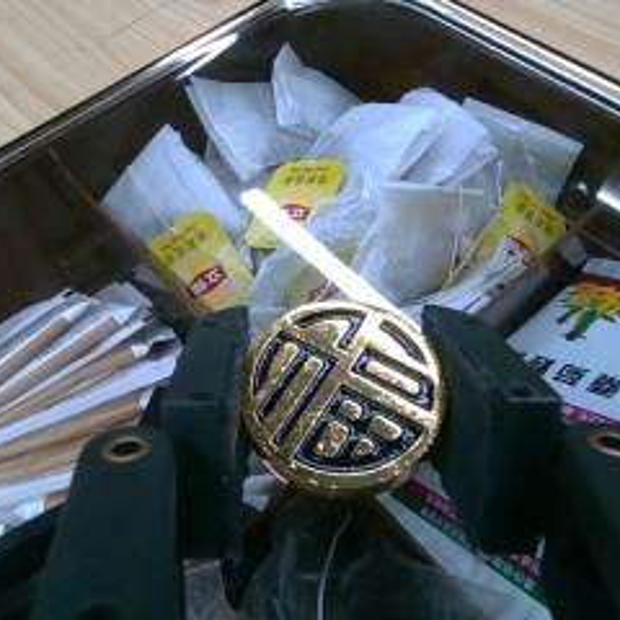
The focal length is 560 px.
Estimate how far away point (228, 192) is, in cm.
17.9
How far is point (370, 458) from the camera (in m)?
0.08
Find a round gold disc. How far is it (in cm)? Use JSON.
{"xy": [342, 396], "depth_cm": 8.9}
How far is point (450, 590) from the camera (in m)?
0.10
